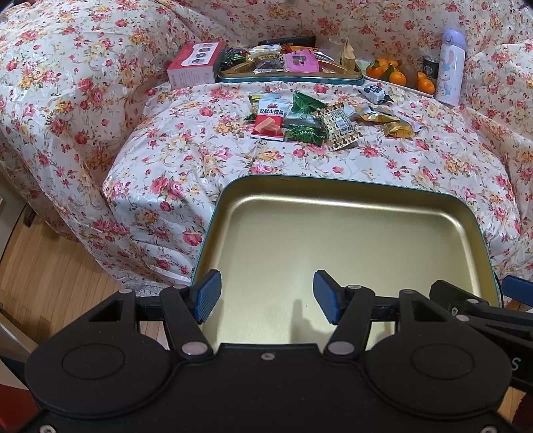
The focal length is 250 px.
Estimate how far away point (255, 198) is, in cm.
29.2
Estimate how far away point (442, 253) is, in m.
0.239
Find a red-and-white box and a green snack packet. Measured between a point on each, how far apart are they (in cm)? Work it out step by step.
Red-and-white box: pixel (197, 63), depth ~ 41.5 cm
Green snack packet: pixel (300, 133), depth ~ 33.9 cm
Difference in the image plane ~ 26.7 cm
Depth difference = 41.5 - 33.9 = 7.6 cm
Straight-line distance = sqrt(difference in the image plane**2 + depth difference**2) = sqrt(26.7**2 + 7.6**2) = 27.8 cm
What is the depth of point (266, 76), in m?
0.430
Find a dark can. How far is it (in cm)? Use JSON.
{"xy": [430, 63], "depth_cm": 43.1}
